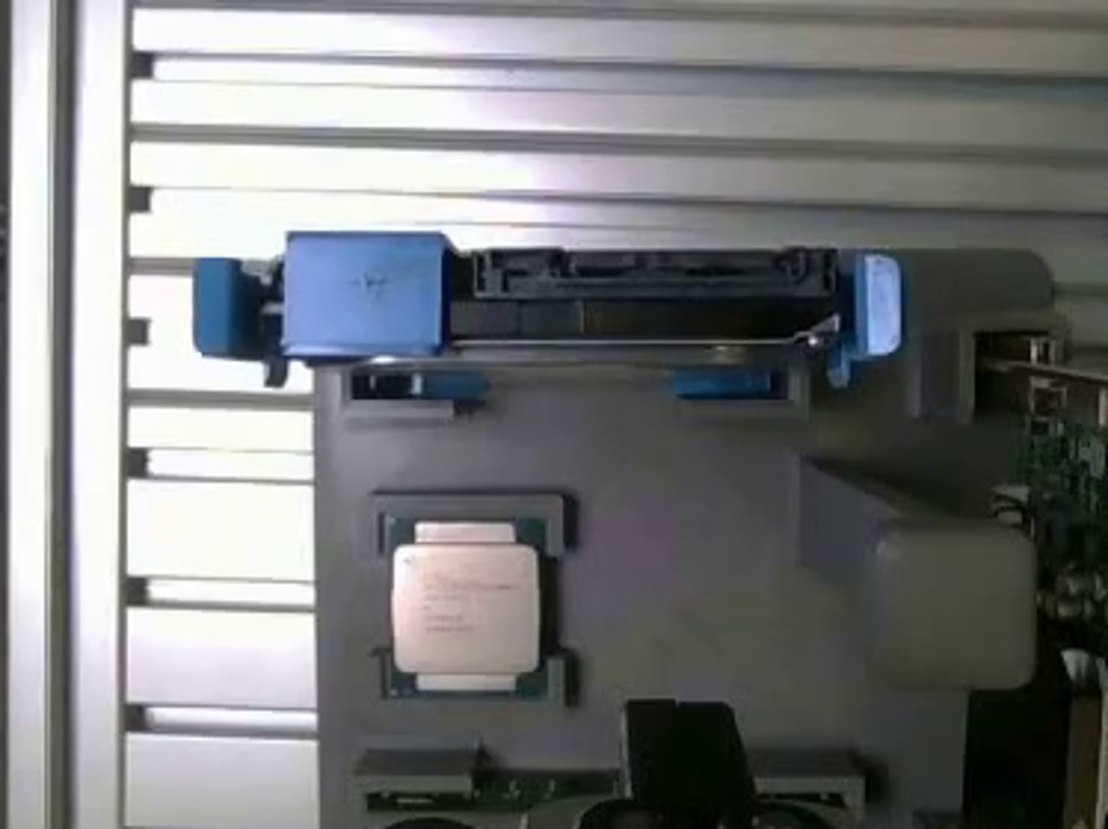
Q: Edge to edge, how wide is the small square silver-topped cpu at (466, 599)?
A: 42mm.
